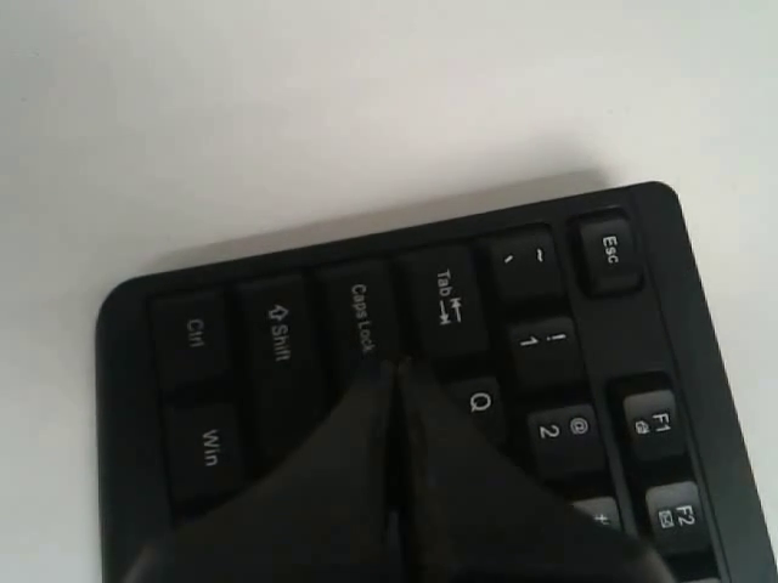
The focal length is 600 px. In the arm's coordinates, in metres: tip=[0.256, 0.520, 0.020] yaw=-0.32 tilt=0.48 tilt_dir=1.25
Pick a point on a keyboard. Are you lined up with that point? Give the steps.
Keyboard: at (557, 318)
Spot straight below the gripper: (392, 419)
Offset right in the image ~ 0.035 m
Offset up in the image ~ 0.024 m
Image right, in the arm's axes = (cos(yaw), sin(yaw)) = (cos(-0.32), sin(-0.32)) = (0.949, -0.315)
Image up, in the arm's axes = (-sin(yaw), cos(yaw)) = (0.315, 0.949)
Move = offset right * image right + offset up * image up = 0.035 * (0.949, -0.315) + 0.024 * (0.315, 0.949) = (0.041, 0.012) m
Target = tip + move = (0.256, 0.520) + (0.041, 0.012) = (0.297, 0.532) m
Length of the move = sqrt(0.041**2 + 0.012**2) = 0.043 m
Lined up (within 0.02 m)? 0.043 >= 0.02, so no
